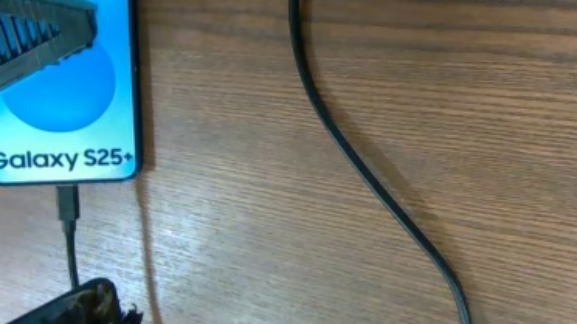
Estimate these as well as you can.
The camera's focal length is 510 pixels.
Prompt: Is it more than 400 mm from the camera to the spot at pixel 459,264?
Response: no

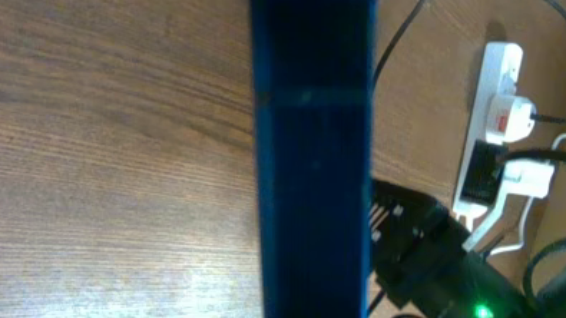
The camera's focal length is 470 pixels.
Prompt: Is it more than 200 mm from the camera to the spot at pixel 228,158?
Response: yes

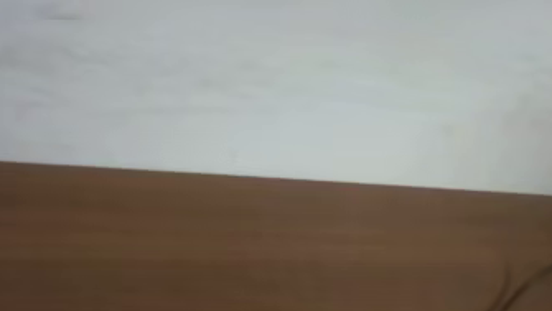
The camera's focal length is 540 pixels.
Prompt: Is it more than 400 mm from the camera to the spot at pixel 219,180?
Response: yes

